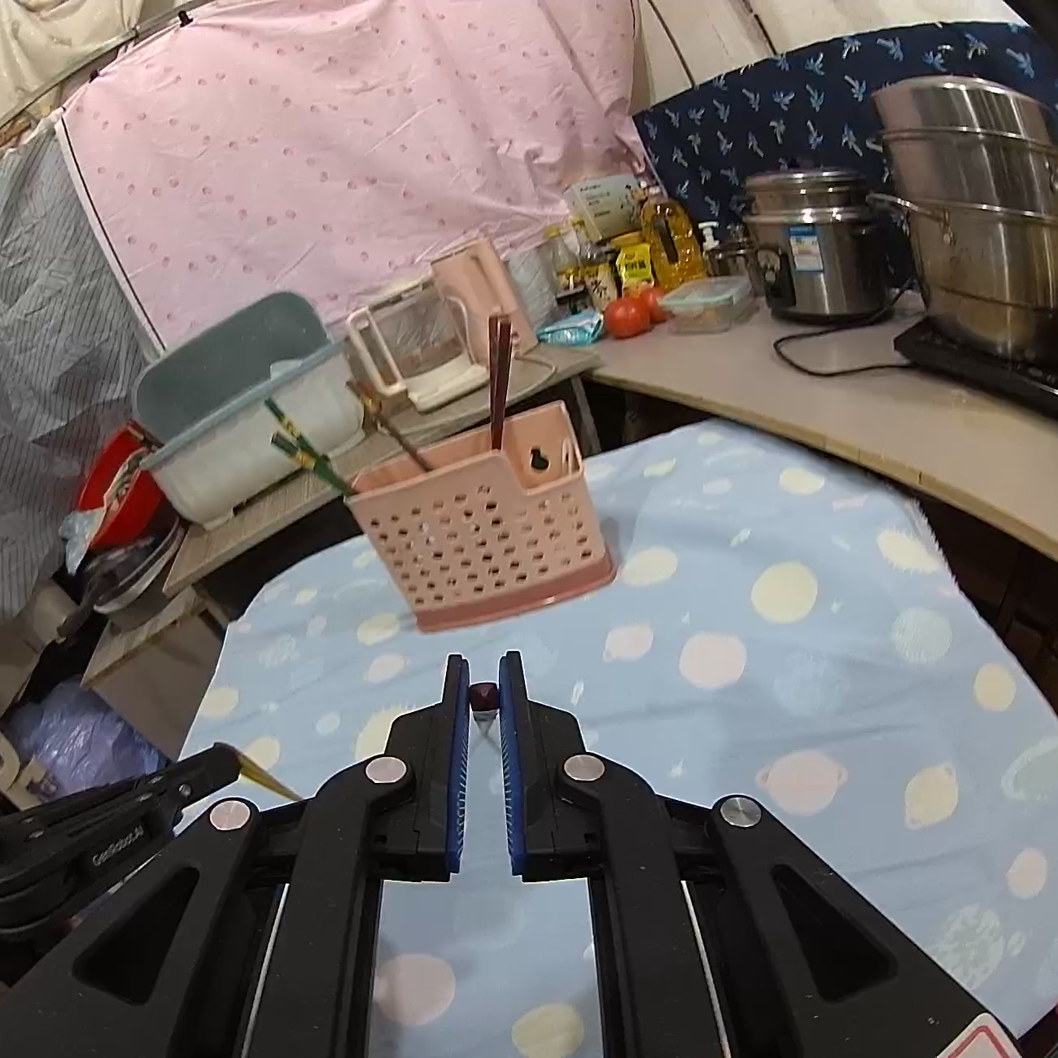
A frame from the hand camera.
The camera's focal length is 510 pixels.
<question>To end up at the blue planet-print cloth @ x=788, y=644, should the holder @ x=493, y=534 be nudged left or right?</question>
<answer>right</answer>
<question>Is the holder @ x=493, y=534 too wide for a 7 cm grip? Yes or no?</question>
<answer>yes</answer>
